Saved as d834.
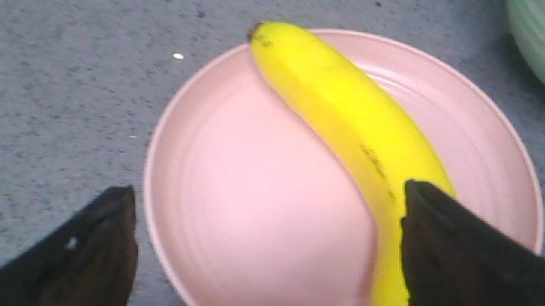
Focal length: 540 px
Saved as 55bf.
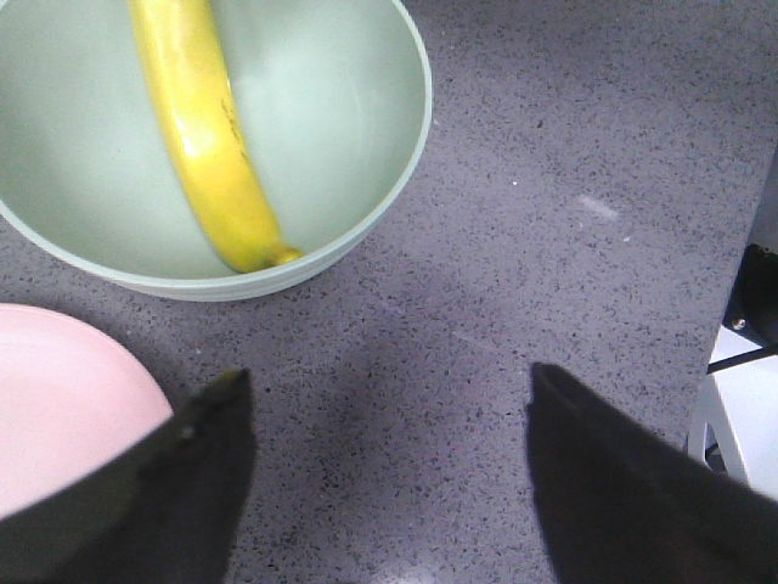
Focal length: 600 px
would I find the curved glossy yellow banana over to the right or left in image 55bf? left
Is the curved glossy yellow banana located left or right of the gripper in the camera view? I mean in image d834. right
